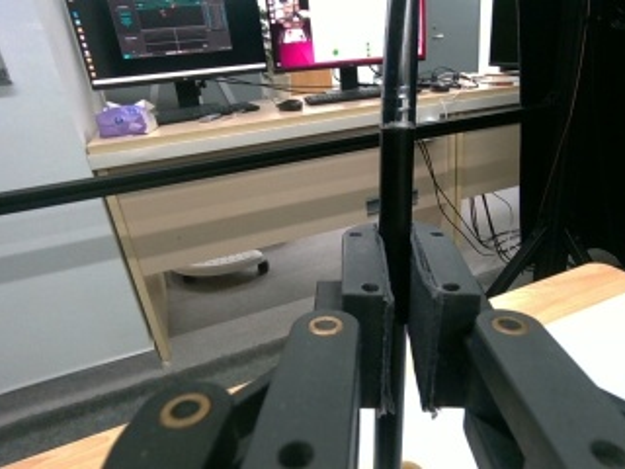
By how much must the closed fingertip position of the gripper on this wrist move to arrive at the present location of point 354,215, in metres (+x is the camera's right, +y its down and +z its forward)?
(0.135, -0.074, 1.423)

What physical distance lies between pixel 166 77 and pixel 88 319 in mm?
846

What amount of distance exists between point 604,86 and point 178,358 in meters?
1.614

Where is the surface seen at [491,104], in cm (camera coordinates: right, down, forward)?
(64.0, -46.5, 146.2)

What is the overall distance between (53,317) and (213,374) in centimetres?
49.1

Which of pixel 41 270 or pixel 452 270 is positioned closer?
pixel 452 270

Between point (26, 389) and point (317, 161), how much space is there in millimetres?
1153

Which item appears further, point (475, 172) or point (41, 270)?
point (475, 172)

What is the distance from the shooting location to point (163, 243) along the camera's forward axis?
4.462 feet

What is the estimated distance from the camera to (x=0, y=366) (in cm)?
131.0

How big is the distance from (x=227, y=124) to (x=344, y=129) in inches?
14.31

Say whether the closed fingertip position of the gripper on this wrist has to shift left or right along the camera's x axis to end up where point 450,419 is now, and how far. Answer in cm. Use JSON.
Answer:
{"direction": "right", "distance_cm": 10.0}

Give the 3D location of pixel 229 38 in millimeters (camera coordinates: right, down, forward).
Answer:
(-292, -699, 1536)

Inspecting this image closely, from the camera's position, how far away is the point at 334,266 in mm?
1941

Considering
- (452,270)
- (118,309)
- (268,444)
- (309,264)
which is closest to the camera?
(268,444)

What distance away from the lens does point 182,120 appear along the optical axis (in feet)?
4.655

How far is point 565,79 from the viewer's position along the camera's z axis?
1198mm

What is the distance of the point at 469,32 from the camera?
10.880 feet

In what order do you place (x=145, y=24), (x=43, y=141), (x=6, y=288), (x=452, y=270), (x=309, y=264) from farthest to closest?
(x=309, y=264) → (x=145, y=24) → (x=6, y=288) → (x=43, y=141) → (x=452, y=270)

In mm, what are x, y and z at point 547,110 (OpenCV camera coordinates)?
(721, -380, 1233)

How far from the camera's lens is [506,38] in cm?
193.7

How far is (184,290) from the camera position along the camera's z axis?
1914 millimetres

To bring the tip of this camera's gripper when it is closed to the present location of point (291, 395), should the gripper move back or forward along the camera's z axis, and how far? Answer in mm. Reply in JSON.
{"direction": "back", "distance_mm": 56}

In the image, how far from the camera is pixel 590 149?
128.7 cm

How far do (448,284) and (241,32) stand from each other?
1.658m

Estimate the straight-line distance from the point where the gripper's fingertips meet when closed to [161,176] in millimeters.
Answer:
941

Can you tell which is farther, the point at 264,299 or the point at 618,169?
the point at 264,299
